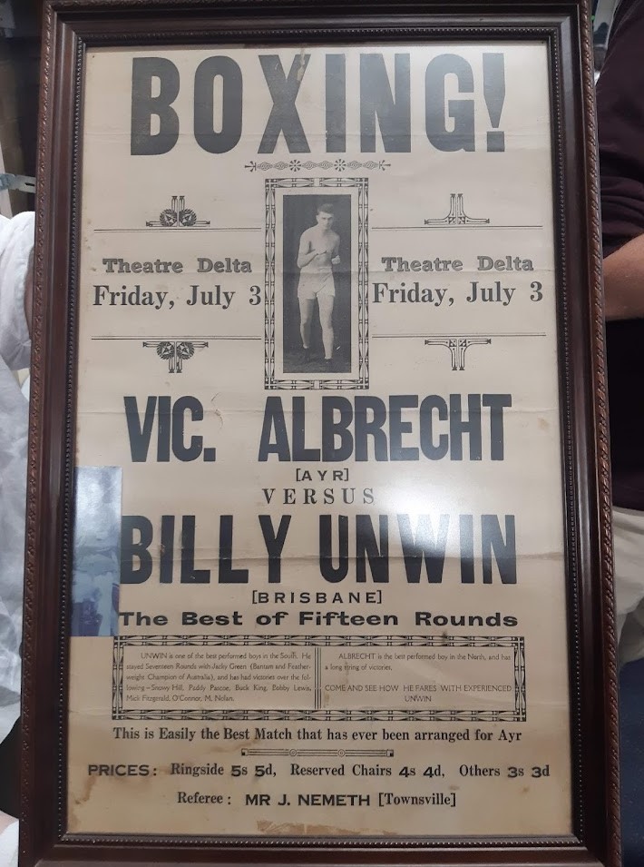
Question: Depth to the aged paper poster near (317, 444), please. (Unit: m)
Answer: 0.940

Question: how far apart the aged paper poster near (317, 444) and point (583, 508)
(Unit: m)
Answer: 0.247

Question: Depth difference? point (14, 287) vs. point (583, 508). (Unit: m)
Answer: 0.148

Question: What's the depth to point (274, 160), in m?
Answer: 0.957

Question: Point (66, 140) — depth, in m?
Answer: 0.953

